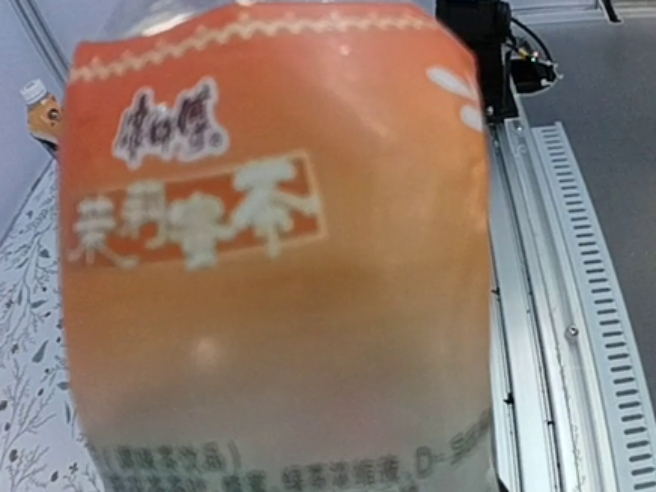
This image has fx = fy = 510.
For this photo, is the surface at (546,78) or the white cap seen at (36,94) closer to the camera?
the white cap seen at (36,94)

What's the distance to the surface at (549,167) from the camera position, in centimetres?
51.8 centimetres

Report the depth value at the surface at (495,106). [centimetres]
59.4 centimetres

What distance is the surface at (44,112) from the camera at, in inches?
21.3 inches

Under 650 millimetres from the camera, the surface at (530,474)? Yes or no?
yes

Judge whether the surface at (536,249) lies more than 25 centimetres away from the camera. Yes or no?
yes

